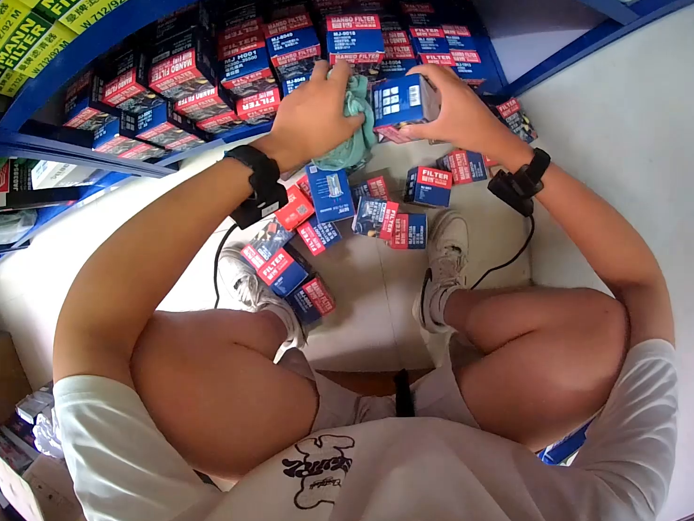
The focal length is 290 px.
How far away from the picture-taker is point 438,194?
1.868 ft

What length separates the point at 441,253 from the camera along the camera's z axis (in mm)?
618

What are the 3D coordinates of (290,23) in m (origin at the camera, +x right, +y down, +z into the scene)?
(-0.088, -0.364, 0.327)

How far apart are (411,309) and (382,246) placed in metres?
0.18

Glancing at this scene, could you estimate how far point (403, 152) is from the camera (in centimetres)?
63.7

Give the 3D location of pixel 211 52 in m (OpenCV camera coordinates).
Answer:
(-0.217, -0.327, 0.332)

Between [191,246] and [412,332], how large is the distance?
2.039 feet

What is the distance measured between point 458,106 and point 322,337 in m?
0.59

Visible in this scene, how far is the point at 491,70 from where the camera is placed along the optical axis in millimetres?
510

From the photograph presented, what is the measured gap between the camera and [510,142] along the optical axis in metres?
0.27

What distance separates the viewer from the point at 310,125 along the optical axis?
28.3cm

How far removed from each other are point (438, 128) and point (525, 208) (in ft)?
0.51

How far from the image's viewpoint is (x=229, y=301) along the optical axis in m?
0.60

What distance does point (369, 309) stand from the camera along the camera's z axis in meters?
0.70

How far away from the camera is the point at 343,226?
2.230 feet

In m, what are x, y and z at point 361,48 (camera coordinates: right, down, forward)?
(0.020, -0.292, 0.320)
